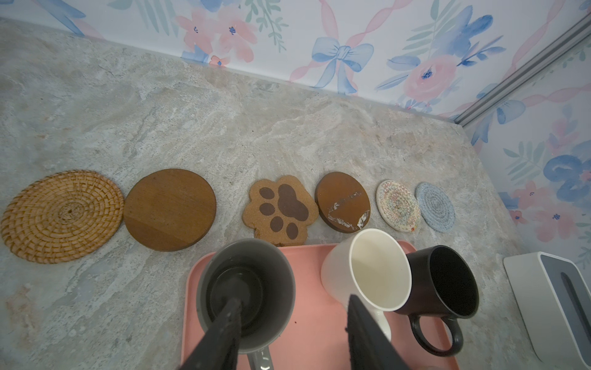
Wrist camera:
For the paw coaster at [281, 208] and the cream woven coaster at [398, 205], the object closer to the fingertips of the gripper is the paw coaster.
As viewed by the camera, the scuffed wooden round sits, relative to the gripper fingers, on the right.
